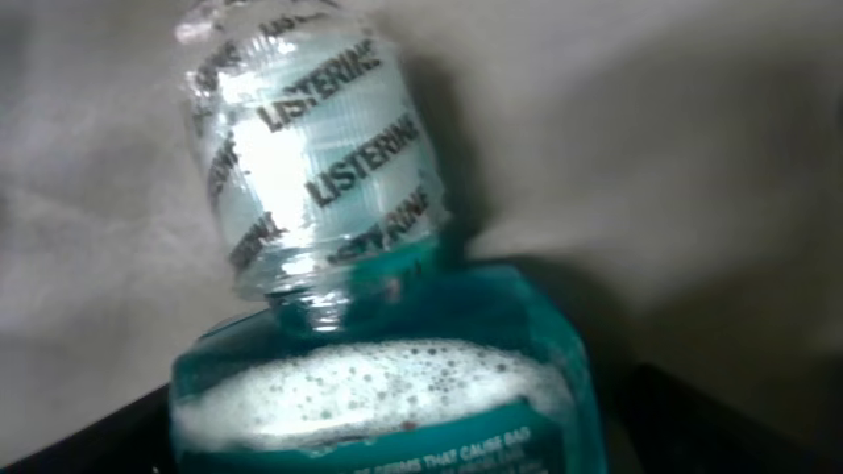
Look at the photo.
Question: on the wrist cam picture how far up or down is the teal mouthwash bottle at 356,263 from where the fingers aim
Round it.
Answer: 4 centimetres up.

